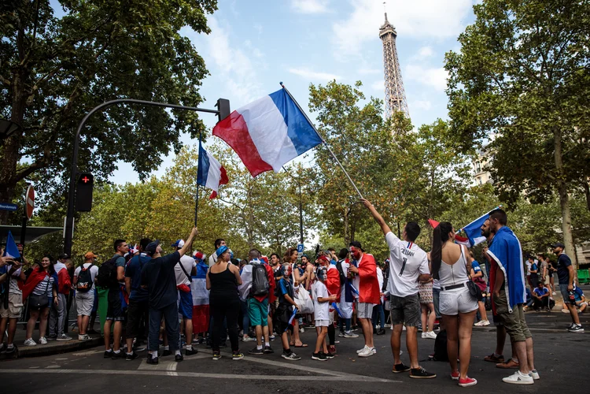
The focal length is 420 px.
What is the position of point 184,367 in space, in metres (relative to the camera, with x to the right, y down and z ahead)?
(-1.68, 2.59, 6.32)

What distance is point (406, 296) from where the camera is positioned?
545cm

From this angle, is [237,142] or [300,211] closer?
[237,142]

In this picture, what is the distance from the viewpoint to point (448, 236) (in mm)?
5145

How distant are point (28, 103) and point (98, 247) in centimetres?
3494

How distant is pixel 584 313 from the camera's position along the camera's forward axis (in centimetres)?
1234

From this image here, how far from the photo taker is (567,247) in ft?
53.1

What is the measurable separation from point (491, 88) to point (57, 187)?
19346 mm

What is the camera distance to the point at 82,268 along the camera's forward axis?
30.4 ft

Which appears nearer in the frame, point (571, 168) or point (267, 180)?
point (571, 168)

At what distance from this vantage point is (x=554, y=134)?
1628 centimetres

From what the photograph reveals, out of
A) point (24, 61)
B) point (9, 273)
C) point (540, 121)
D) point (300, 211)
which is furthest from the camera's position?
point (300, 211)

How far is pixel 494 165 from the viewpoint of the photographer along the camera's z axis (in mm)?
19375

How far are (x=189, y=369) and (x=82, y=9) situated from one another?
44.9 feet

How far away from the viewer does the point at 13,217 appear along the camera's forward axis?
23688 mm

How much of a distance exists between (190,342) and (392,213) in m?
23.1

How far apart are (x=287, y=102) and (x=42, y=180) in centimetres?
1556

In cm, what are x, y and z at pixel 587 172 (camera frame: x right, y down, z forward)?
(1239, -105, 1764)

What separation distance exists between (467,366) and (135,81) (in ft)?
46.6

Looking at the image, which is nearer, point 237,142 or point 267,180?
point 237,142

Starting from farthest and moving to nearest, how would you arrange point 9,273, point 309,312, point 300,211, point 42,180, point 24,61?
1. point 300,211
2. point 42,180
3. point 24,61
4. point 309,312
5. point 9,273

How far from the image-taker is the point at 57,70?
14031mm

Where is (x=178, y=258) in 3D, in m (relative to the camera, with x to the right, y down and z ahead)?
(-1.85, 0.97, 6.62)
